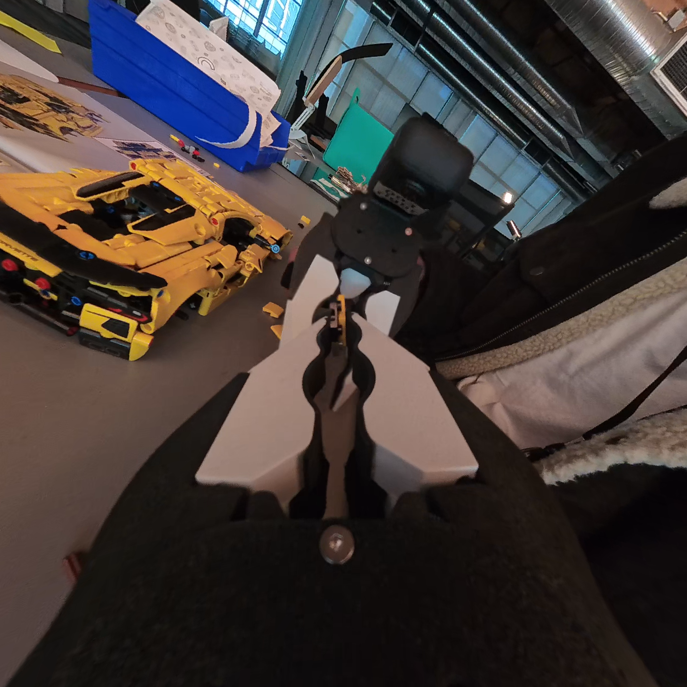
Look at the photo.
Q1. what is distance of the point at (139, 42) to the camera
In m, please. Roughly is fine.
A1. about 0.44 meters

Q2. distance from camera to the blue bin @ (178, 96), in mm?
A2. about 476 millimeters

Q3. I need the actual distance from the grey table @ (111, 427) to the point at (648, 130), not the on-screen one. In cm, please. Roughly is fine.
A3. about 621 centimeters

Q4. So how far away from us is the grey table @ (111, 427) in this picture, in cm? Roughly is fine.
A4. about 14 centimeters

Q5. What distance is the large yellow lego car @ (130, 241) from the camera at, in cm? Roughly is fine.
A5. about 16 centimeters

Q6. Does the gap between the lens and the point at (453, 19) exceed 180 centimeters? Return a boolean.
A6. true

